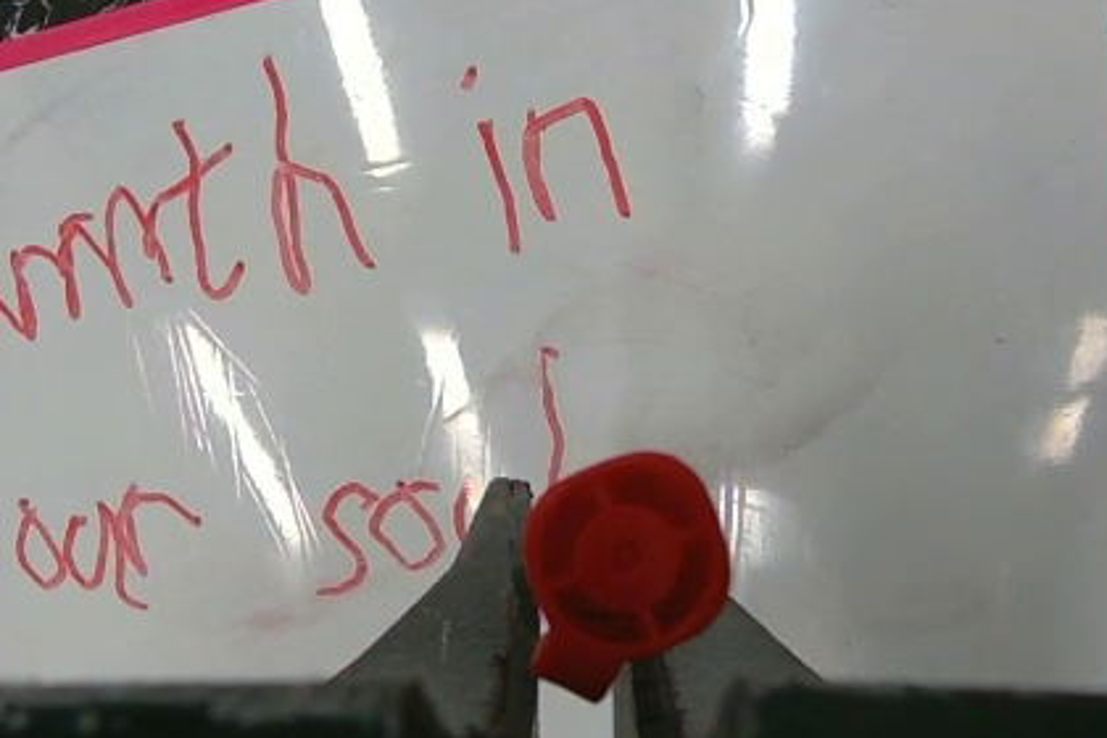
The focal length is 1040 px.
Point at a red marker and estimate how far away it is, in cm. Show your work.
Pixel: (625, 562)
Endpoints: (530, 584), (729, 565)
Apparent size = sqrt((729 - 530)^2 + (584 - 565)^2) = 200 px
Actual size: about 1.5 cm
Depth = focal length * actual size / apparent size = 1040 * 1.5 / 200 = 7.8 cm
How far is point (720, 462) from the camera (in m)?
0.21
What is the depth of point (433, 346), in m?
0.22
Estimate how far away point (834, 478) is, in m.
0.20
